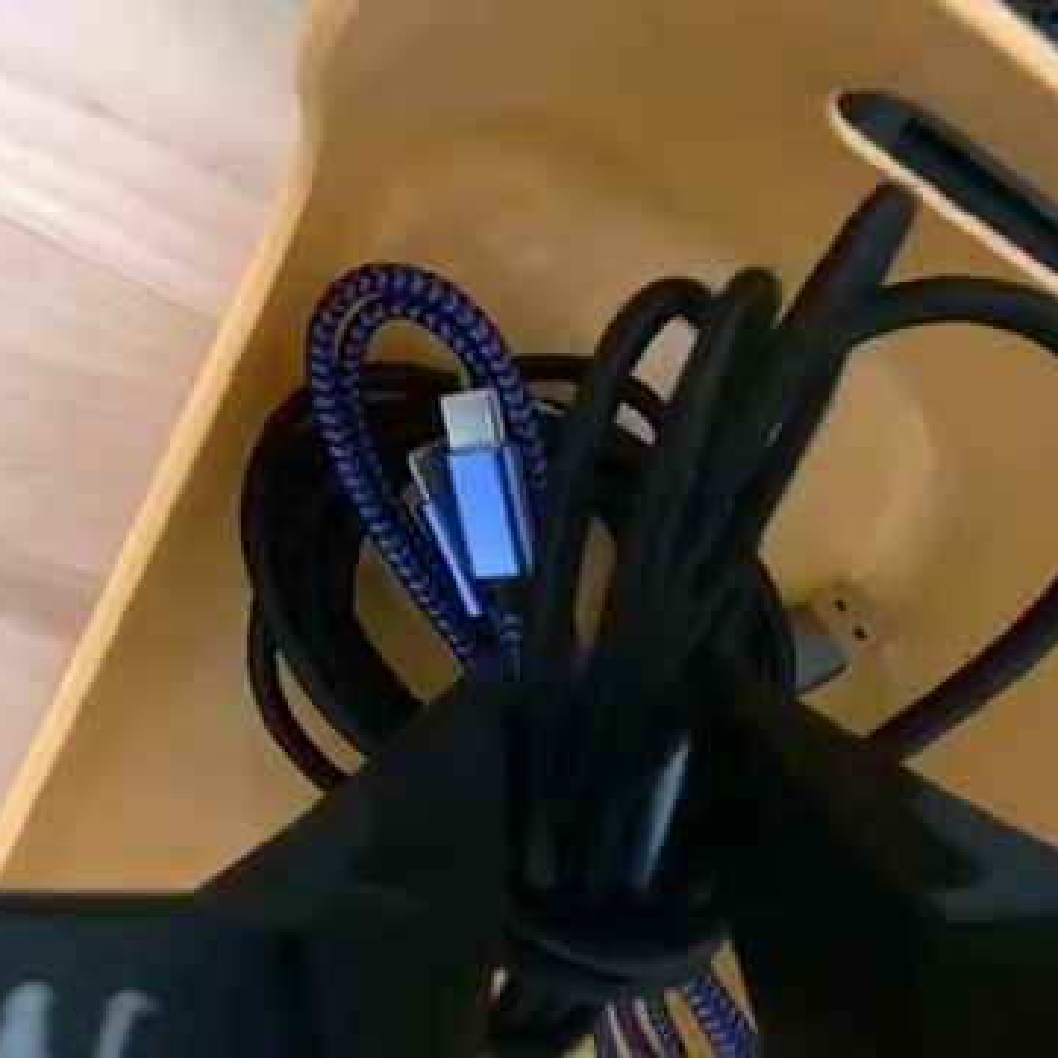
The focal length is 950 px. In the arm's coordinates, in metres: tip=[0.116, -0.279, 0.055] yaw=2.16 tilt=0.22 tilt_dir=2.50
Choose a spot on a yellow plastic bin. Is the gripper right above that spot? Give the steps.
Yellow plastic bin: pixel (568, 148)
Where the gripper would land: (592, 694)
Gap right in the image: about 0.008 m (as if seen from straight overhead; perspective puts the point's pixel left of the landing spot)
Gap up in the image: about 0.063 m
Image right, in the arm's axes = (cos(yaw), sin(yaw)) = (cos(2.16), sin(2.16)) = (-0.556, 0.831)
Image up, in the arm's axes = (-sin(yaw), cos(yaw)) = (-0.831, -0.556)
Move = gap right * image right + gap up * image up = 0.008 * (-0.556, 0.831) + 0.063 * (-0.831, -0.556) = (-0.057, -0.028) m
Target = tip + move = (0.116, -0.279) + (-0.057, -0.028) = (0.059, -0.307) m
Distance to move = sqrt((-0.057)^2 + (-0.028)^2) = 0.064 m
Lined up (within 0.02 m)? 0.064 >= 0.02, so no
